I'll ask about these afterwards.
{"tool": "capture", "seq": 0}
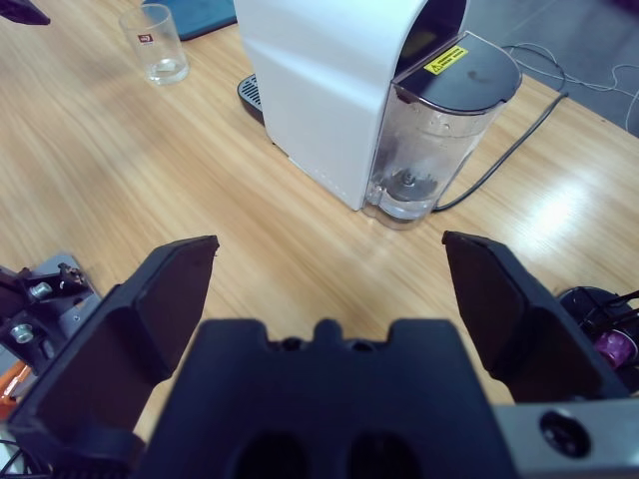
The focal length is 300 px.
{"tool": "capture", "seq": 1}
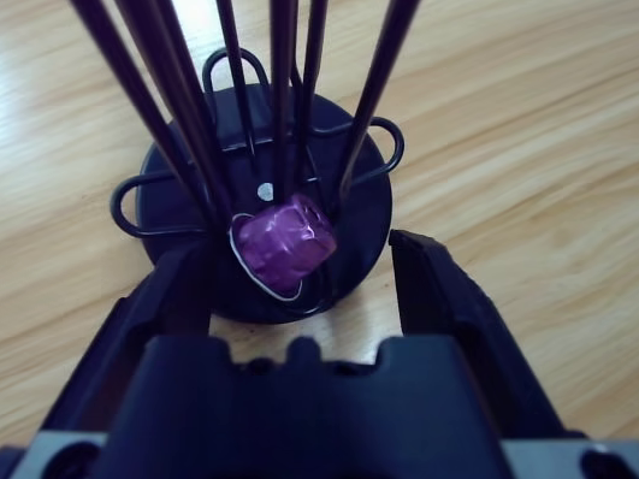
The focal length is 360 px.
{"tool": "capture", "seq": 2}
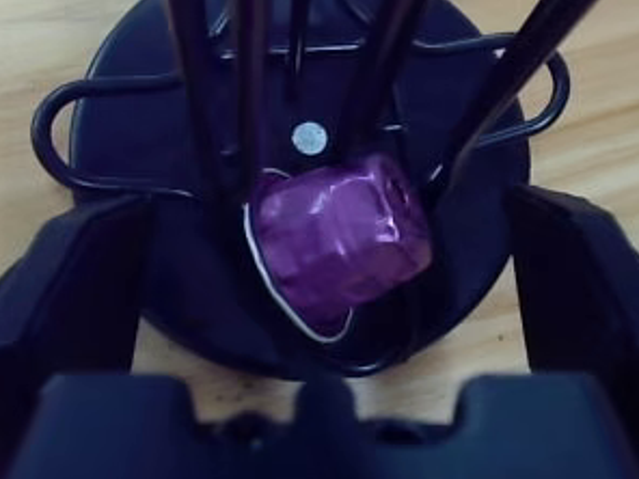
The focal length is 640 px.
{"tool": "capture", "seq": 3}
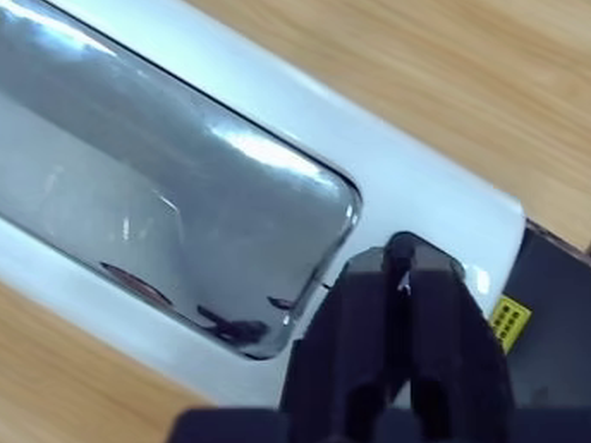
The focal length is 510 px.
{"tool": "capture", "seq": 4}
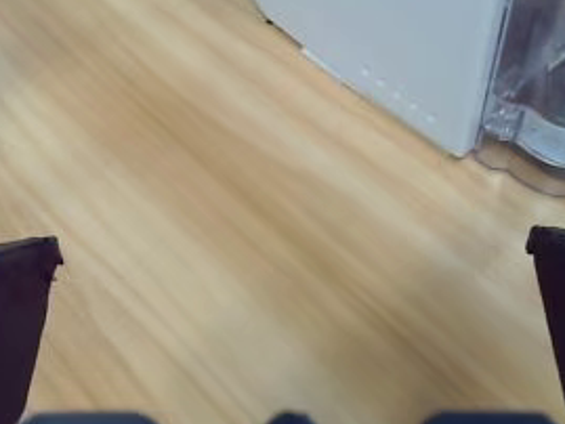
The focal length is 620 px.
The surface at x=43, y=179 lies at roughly 37.3 centimetres from the camera.
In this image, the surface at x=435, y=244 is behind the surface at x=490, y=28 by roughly 5.7 centimetres.
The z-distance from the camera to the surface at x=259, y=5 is 40.5 centimetres.
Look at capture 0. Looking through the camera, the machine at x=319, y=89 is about 27.0 centimetres away.
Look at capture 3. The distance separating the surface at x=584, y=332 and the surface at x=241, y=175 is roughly 12.1 centimetres.
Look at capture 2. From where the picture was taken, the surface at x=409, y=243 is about 11.5 centimetres away.
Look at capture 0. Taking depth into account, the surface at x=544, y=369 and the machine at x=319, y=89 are 27.3 centimetres apart.
